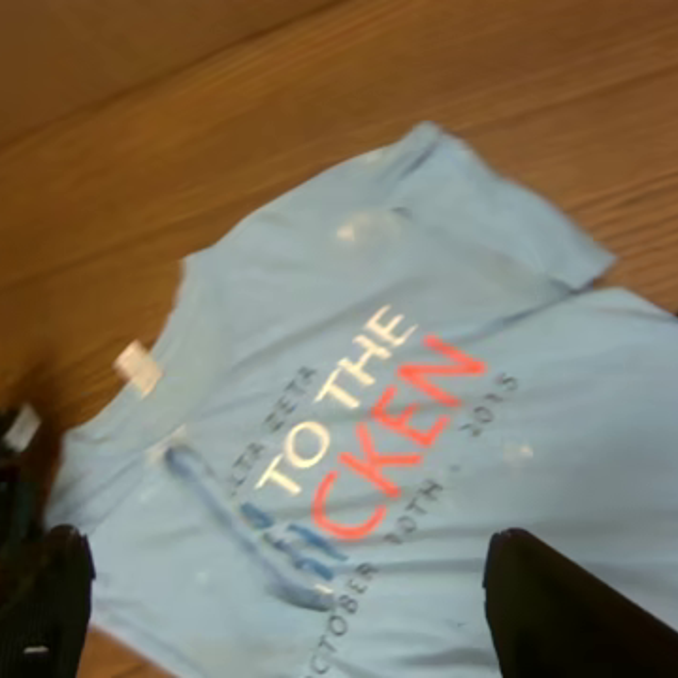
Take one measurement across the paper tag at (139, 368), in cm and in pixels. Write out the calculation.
Actual size ~ 4.4 cm
Edge pixels: (122, 351), (156, 385)
Size in the image = sqrt((156 - 122)**2 + (385 - 351)**2) = 48 px
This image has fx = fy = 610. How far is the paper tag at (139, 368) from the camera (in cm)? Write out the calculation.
Distance = focal length * actual size / size in the image = 610 * 4.4 / 48 = 55.9 cm
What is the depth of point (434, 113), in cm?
52.1
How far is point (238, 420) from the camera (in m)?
0.54
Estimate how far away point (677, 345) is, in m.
0.43
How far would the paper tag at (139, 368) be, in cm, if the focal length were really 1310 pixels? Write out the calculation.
Distance = focal length * actual size / size in the image = 1310 * 4.4 / 48 = 120.1 cm
